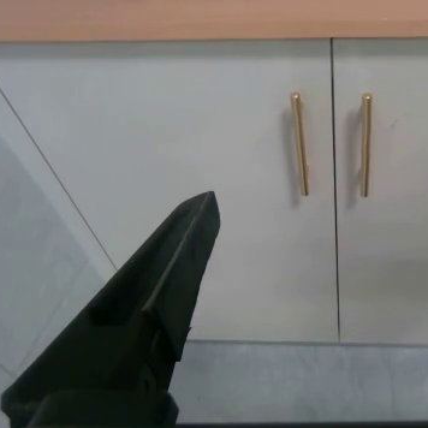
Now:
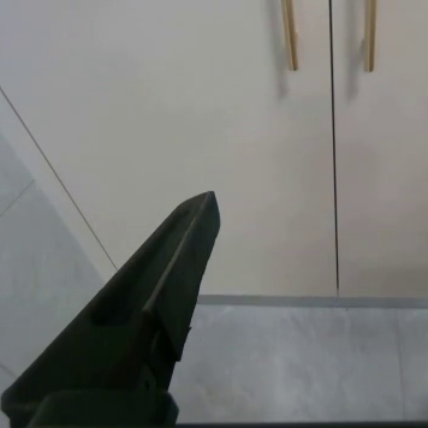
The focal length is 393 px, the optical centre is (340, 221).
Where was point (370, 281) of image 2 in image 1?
[367, 331]
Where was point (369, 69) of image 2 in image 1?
[365, 194]
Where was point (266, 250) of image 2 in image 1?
[278, 308]
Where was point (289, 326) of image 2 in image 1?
[296, 364]
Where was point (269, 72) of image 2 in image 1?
[285, 190]
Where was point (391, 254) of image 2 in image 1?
[384, 312]
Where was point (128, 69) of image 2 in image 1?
[171, 186]
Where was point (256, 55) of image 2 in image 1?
[275, 179]
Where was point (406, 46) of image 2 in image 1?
[394, 174]
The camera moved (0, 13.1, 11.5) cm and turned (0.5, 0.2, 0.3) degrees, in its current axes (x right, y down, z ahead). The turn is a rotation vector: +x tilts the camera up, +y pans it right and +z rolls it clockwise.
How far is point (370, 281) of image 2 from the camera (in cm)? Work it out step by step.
In image 1: (367, 331)
Lens distortion: small
With the camera's turn undone = (367, 331) rotated by (-0.5, -0.2, -0.3) degrees = (366, 335)
Parallax in y = 335 - 281 = 54 px
Pixels from centre = 335 - 221 = 114 px
Depth = (focal length * move down - pixels from centre * move ahead) / parallax = (393 * 13.1 - 114 * 11.5) / 54 = (5148.3 - 1311) / 54 = 3837.3 / 54 = 71.1 cm
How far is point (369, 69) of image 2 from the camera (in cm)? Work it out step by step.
In image 1: (365, 194)
Lens distortion: small
With the camera's turn undone = (365, 194) rotated by (-0.5, -0.2, -0.3) degrees = (363, 197)
Parallax in y = 197 - 69 = 128 px
Pixels from centre = 197 - 221 = -24 px
Depth = (focal length * move down - pixels from centre * move ahead) / parallax = (393 * 13.1 - (-24) * 11.5) / 128 = (5148.3 - (-276)) / 128 = 5424.3 / 128 = 42.4 cm
